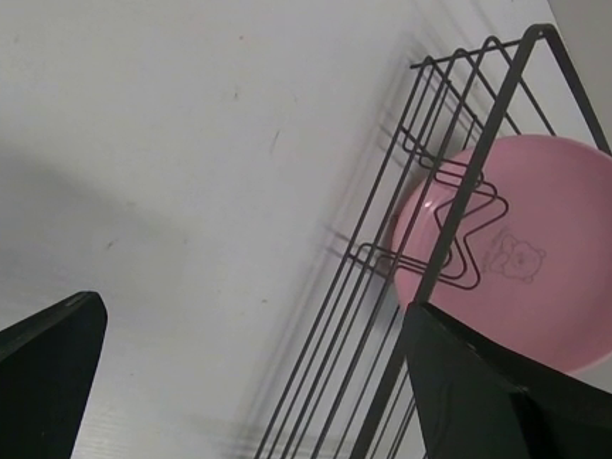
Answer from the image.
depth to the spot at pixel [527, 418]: 7.9 cm
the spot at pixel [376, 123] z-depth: 45.4 cm
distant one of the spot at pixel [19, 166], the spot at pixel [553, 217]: the spot at pixel [553, 217]
